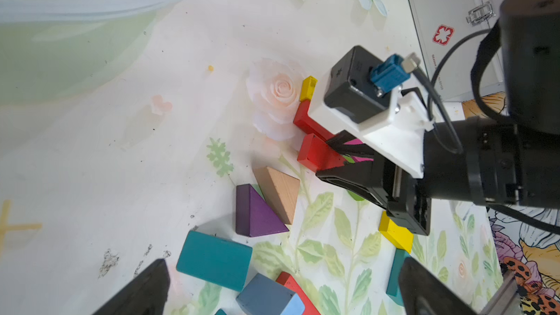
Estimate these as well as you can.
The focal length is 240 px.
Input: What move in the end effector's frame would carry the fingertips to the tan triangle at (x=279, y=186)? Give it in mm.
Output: Measured from the fingertips in the tool frame, the tan triangle at (x=279, y=186) lies 8 mm to the left, 48 mm down and 117 mm forward.
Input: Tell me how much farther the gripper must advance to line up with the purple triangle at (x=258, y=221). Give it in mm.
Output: 88 mm ahead.
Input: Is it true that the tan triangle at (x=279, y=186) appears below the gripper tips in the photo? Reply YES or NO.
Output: NO.
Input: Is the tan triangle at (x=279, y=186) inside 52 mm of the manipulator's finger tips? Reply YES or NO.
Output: NO.
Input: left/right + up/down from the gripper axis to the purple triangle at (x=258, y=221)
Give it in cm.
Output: You'd move 2.5 cm to the left and 6.1 cm down.
